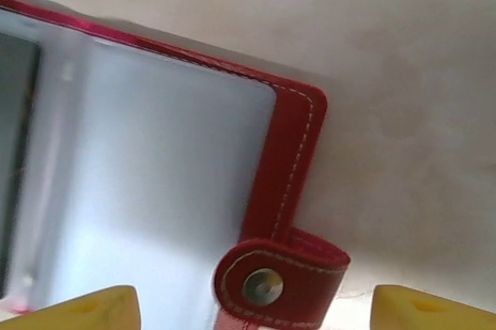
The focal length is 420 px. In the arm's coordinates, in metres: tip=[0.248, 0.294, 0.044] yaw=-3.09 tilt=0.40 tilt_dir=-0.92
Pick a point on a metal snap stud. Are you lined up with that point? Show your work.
Metal snap stud: pixel (263, 287)
Going straight down, the gripper lands at: (263, 289)
Error right in the image ≈ 0.000 m
Error up in the image ≈ 0.000 m
Image right, in the arm's axes = (cos(yaw), sin(yaw)) = (cos(-3.09), sin(-3.09)) = (-0.999, -0.052)
Image up, in the arm's axes = (-sin(yaw), cos(yaw)) = (0.052, -0.999)
Move = error right × image right + error up × image up = 0.000 × (-0.999, -0.052) + 0.000 × (0.052, -0.999) = (0.000, 0.000) m
New position = tip + move = (0.248, 0.294) + (0.000, 0.000) = (0.248, 0.294) m
Length of the move = √(0.000² + 0.000²) = 0.000 m
Lined up (within 0.02 m)? 0.000 < 0.02, so yes
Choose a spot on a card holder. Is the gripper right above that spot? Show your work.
Card holder: pixel (168, 159)
Going straight down, the gripper lands at: (263, 289)
Error right in the image ≈ -0.035 m
Error up in the image ≈ 0.027 m
Image right, in the arm's axes = (cos(yaw), sin(yaw)) = (cos(-3.09), sin(-3.09)) = (-0.999, -0.052)
Image up, in the arm's axes = (-sin(yaw), cos(yaw)) = (0.052, -0.999)
Move = error right × image right + error up × image up = -0.035 × (-0.999, -0.052) + 0.027 × (0.052, -0.999) = (0.036, -0.025) m
New position = tip + move = (0.248, 0.294) + (0.036, -0.025) = (0.284, 0.269) m
Length of the move = √(0.036² + (-0.025)²) = 0.044 m
Lined up (within 0.02 m)? 0.044 ≥ 0.02, so no
